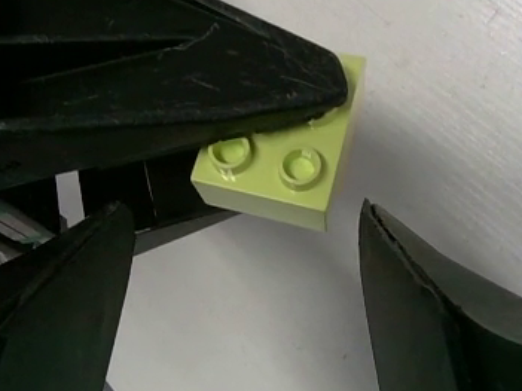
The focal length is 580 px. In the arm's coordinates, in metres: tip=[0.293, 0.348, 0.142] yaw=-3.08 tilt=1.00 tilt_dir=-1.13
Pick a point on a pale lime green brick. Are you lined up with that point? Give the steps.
Pale lime green brick: pixel (277, 174)
Going straight down, the gripper lands at: (245, 217)
Gap right in the picture ~ 0.017 m
Gap up in the picture ~ 0.012 m
Picture right, in the arm's axes = (cos(yaw), sin(yaw)) = (cos(-3.08), sin(-3.08)) = (-0.998, -0.062)
Picture up, in the arm's axes = (-sin(yaw), cos(yaw)) = (0.062, -0.998)
Move = gap right * picture right + gap up * picture up = 0.017 * (-0.998, -0.062) + 0.012 * (0.062, -0.998) = (-0.016, -0.013) m
Goal = tip + move = (0.293, 0.348) + (-0.016, -0.013) = (0.277, 0.335) m
Distance to move = sqrt((-0.016)**2 + (-0.013)**2) = 0.021 m
Lined up (within 0.02 m)? 0.021 >= 0.02, so no
